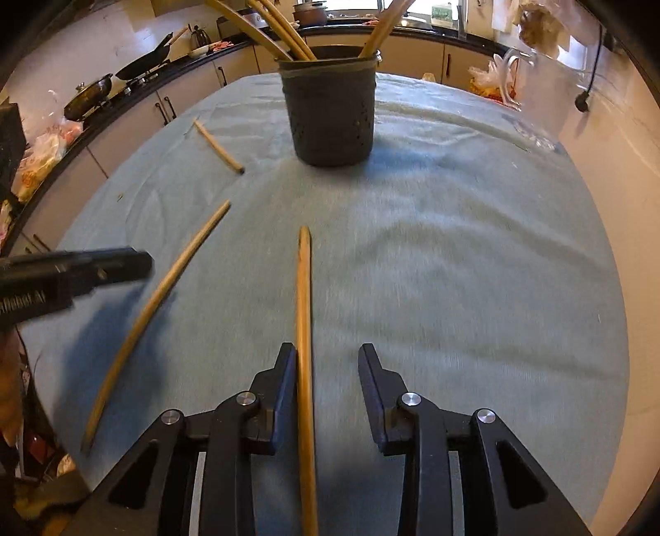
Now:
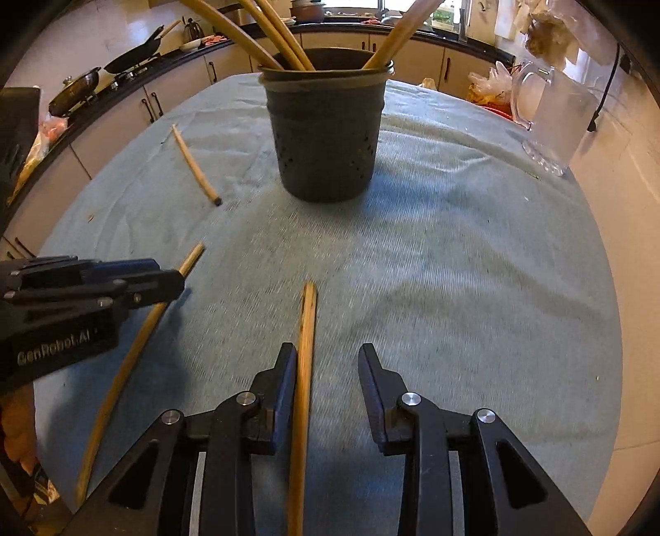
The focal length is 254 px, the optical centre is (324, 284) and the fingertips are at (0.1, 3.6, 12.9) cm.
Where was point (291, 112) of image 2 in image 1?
[301, 93]
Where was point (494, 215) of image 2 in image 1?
[483, 176]
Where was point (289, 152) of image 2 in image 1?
[301, 126]
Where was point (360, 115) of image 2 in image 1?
[357, 93]
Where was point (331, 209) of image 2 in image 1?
[337, 172]
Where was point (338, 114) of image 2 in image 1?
[338, 93]
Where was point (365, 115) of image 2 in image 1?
[361, 93]
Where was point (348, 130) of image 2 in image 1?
[348, 105]
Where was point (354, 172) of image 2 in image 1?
[355, 141]
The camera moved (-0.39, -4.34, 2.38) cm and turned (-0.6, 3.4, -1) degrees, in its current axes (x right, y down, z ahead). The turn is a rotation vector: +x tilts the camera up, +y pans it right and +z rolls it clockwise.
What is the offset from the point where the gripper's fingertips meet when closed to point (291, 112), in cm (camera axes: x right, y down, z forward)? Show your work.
In image 1: (301, 93)
Lens distortion: too large to triangulate
Estimated depth ~ 11.7 cm
Right of the camera ~ -1.8 cm
Down from the camera ~ -9.6 cm
From the fingertips = (right, down, depth) - fingertips = (-1.8, -9.6, 11.7) - (0.1, 3.6, 12.9) = (-1.9, -13.2, -1.2) cm
Between the fingers? no
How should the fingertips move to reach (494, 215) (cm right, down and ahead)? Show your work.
In image 1: (483, 176)
Lens distortion: too large to triangulate
Estimated depth ~ 17.3 cm
Right of the camera ~ 14.3 cm
Down from the camera ~ -5.8 cm
From the fingertips = (right, down, depth) - fingertips = (14.3, -5.8, 17.3) - (0.1, 3.6, 12.9) = (14.2, -9.4, 4.4) cm
Between the fingers? no
